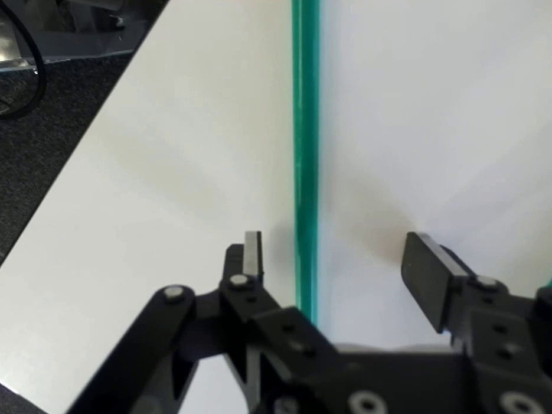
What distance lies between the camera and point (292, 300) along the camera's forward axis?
0.180 metres

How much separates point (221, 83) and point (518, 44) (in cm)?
10.0

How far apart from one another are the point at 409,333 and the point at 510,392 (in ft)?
0.357

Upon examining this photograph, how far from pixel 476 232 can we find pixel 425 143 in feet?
0.136

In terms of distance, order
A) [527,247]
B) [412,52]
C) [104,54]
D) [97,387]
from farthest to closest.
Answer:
[104,54] → [527,247] → [412,52] → [97,387]

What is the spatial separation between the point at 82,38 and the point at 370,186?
758 mm

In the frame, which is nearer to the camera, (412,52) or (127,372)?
(127,372)

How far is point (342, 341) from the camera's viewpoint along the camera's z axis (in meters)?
0.185

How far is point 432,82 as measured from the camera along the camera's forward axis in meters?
0.143

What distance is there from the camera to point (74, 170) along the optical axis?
167 mm

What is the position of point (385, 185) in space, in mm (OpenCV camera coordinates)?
(42, -8, 157)

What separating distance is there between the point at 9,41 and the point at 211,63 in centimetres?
58.3

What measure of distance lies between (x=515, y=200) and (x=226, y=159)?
0.109m

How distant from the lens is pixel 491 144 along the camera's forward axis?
14.8 cm

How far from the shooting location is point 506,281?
0.167m

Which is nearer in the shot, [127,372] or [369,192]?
[127,372]

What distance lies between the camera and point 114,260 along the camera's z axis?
181 mm

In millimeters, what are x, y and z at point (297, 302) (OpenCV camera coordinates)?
(9, 42, 176)

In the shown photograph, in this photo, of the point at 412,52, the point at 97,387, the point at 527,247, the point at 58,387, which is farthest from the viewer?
the point at 58,387

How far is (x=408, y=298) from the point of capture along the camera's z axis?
0.174 m

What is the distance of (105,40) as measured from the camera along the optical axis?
769mm

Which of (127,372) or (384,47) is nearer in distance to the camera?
(127,372)

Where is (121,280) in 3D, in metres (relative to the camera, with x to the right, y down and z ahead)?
(-0.072, 0.034, 0.185)
